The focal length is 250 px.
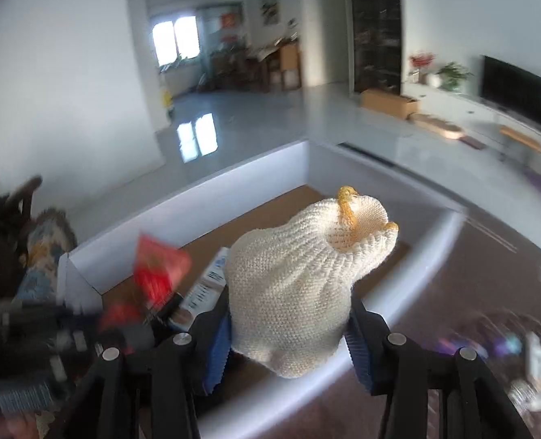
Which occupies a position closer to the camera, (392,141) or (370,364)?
(370,364)

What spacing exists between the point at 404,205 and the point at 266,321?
1.026 ft

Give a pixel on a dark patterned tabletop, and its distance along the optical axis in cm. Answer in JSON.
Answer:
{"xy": [486, 314], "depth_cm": 22.2}

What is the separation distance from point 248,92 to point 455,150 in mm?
3334

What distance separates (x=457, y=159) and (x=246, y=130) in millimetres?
2057

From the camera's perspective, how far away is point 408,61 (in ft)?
7.345

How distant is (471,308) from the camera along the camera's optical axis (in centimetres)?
23.6

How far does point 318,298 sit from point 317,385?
189mm

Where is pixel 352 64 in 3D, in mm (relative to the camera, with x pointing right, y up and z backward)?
(1133, 2239, -2947)

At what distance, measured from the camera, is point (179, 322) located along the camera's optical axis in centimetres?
28.1

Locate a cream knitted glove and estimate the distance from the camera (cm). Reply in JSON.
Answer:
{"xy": [295, 281], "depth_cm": 9.2}

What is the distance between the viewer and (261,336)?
0.288ft

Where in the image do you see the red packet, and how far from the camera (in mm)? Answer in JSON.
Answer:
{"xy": [159, 269], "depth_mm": 160}

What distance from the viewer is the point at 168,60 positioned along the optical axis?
3.727 meters

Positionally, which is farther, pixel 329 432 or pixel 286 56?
pixel 286 56

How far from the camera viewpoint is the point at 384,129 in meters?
2.147

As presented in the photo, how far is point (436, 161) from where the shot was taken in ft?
5.301

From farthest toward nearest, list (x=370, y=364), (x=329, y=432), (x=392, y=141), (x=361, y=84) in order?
(x=361, y=84) > (x=392, y=141) > (x=329, y=432) > (x=370, y=364)

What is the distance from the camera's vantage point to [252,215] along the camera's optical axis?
0.462 m

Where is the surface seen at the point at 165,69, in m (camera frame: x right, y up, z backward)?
(-2.016, 2.811, -3.792)
